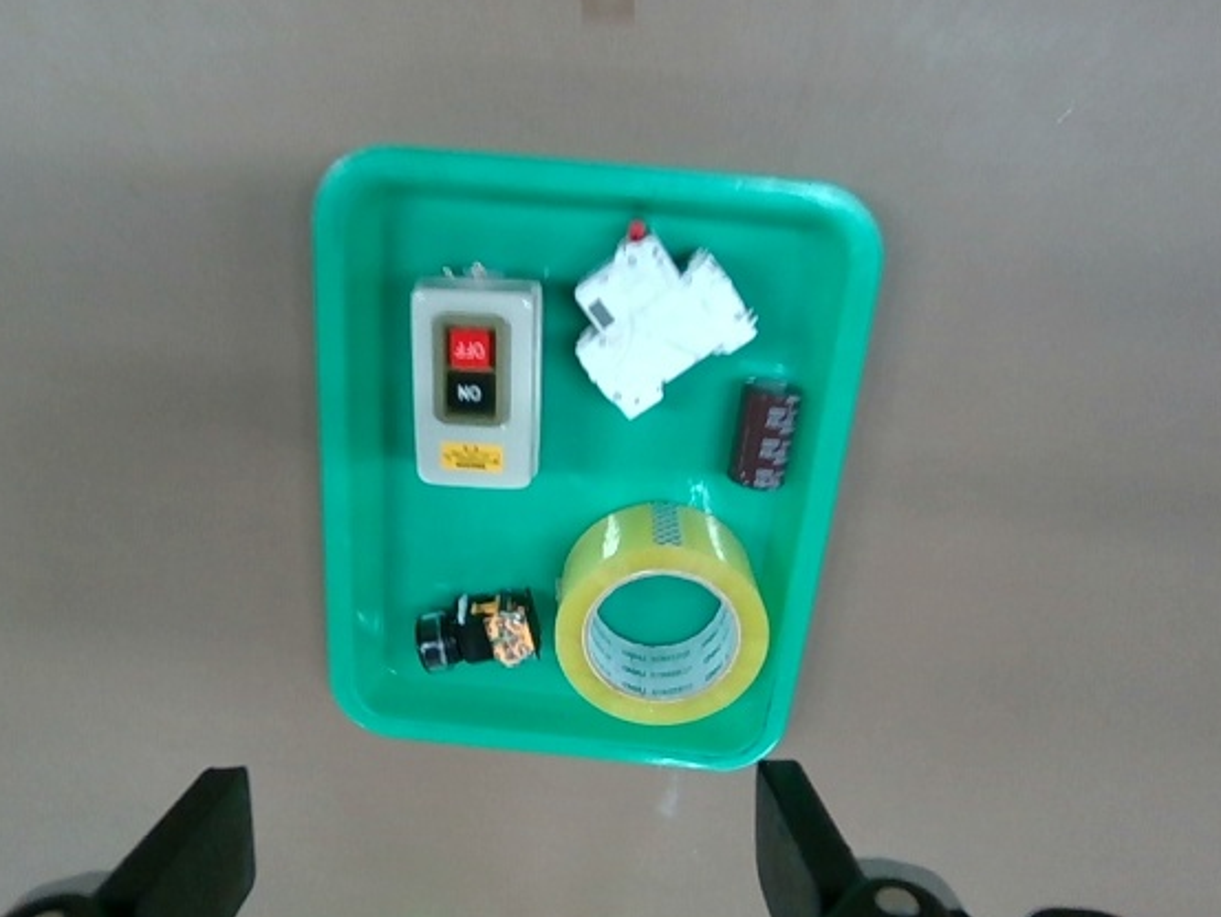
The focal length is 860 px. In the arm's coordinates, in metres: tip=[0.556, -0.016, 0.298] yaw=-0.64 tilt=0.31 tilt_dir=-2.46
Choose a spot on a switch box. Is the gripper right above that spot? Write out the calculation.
Switch box: at (474, 325)
Spot straight below the gripper: (583, 376)
Offset right in the picture ~ -0.048 m
Offset up in the picture ~ 0.029 m
Picture right, in the arm's axes = (cos(yaw), sin(yaw)) = (cos(-0.64), sin(-0.64)) = (0.802, -0.597)
Picture up, in the arm's axes = (-sin(yaw), cos(yaw)) = (0.597, 0.802)
Move = offset right * picture right + offset up * picture up = -0.048 * (0.802, -0.597) + 0.029 * (0.597, 0.802) = (-0.021, 0.052) m
New position = tip + move = (0.556, -0.016) + (-0.021, 0.052) = (0.535, 0.036) m
Distance to move = sqrt((-0.021)**2 + 0.052**2) = 0.056 m
Lined up (within 0.02 m)? 0.056 >= 0.02, so no
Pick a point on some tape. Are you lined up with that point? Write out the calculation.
Tape: at (660, 684)
Spot straight below the gripper: (583, 376)
Offset right in the picture ~ 0.041 m
Offset up in the picture ~ -0.175 m
Picture right, in the arm's axes = (cos(yaw), sin(yaw)) = (cos(-0.64), sin(-0.64)) = (0.802, -0.597)
Picture up, in the arm's axes = (-sin(yaw), cos(yaw)) = (0.597, 0.802)
Move = offset right * picture right + offset up * picture up = 0.041 * (0.802, -0.597) + (-0.175) * (0.597, 0.802) = (-0.072, -0.165) m
New position = tip + move = (0.556, -0.016) + (-0.072, -0.165) = (0.484, -0.181) m
Distance to move = sqrt((-0.072)**2 + (-0.165)**2) = 0.180 m
Lined up (within 0.02 m)? 0.180 >= 0.02, so no
